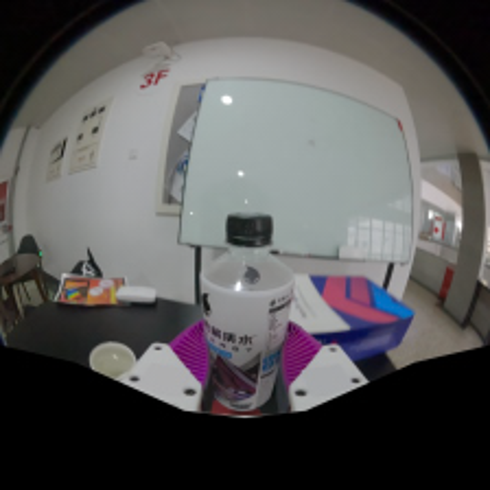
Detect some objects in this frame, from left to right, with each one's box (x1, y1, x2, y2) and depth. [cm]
1. white paper cup: [90, 341, 136, 378], 20.1 cm
2. white plastic object: [116, 287, 155, 304], 47.5 cm
3. bulletin board: [155, 81, 203, 214], 103.7 cm
4. white paper sheet: [177, 112, 197, 142], 108.6 cm
5. glass whiteboard: [179, 79, 413, 262], 75.0 cm
6. blue red box: [311, 276, 413, 361], 31.3 cm
7. white plastic object: [339, 245, 365, 260], 77.0 cm

